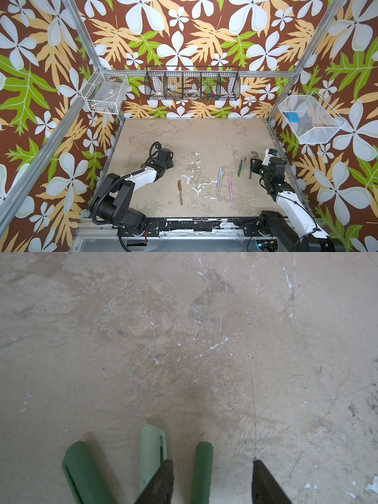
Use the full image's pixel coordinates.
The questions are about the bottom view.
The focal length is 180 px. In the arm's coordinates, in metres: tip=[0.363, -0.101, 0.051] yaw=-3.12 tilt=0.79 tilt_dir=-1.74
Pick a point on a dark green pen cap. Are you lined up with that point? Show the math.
Dark green pen cap: at (201, 483)
Going straight down, the gripper lands at: (202, 464)
Gap right in the picture ≈ 0.000 m
Gap up in the picture ≈ -0.011 m
Picture right, in the arm's axes = (cos(yaw), sin(yaw)) = (cos(-3.12), sin(-3.12)) = (-1.000, -0.022)
Picture up, in the arm's axes = (-sin(yaw), cos(yaw)) = (0.022, -1.000)
Move = gap right * picture right + gap up * picture up = 0.000 * (-1.000, -0.022) + (-0.011) * (0.022, -1.000) = (0.000, 0.011) m
New position = tip + move = (0.363, -0.101) + (0.000, 0.011) = (0.363, -0.090) m
Distance to move = sqrt(0.000^2 + 0.011^2) = 0.011 m
Lined up (within 0.02 m)? 0.011 < 0.02, so yes
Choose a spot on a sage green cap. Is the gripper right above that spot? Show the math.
Sage green cap: at (151, 455)
Going straight down, the gripper lands at: (202, 464)
Gap right in the picture ≈ -0.034 m
Gap up in the picture ≈ 0.006 m
Picture right, in the arm's axes = (cos(yaw), sin(yaw)) = (cos(-3.12), sin(-3.12)) = (-1.000, -0.022)
Picture up, in the arm's axes = (-sin(yaw), cos(yaw)) = (0.022, -1.000)
Move = gap right * picture right + gap up * picture up = -0.034 * (-1.000, -0.022) + 0.006 * (0.022, -1.000) = (0.034, -0.005) m
New position = tip + move = (0.363, -0.101) + (0.034, -0.005) = (0.397, -0.106) m
Distance to move = sqrt(0.034^2 + (-0.005)^2) = 0.034 m
Lined up (within 0.02 m)? 0.034 >= 0.02, so no
